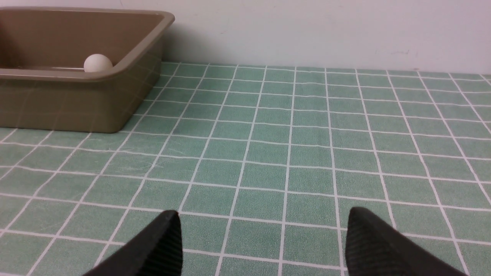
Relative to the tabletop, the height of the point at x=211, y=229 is 0.000 m.
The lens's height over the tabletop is 0.240 m.
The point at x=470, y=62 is 0.018 m above the tabletop.
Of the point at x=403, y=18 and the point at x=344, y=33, the point at x=403, y=18 is higher.
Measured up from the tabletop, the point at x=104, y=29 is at 0.066 m.
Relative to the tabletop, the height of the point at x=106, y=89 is 0.067 m.
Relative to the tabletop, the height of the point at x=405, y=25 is 0.071 m.
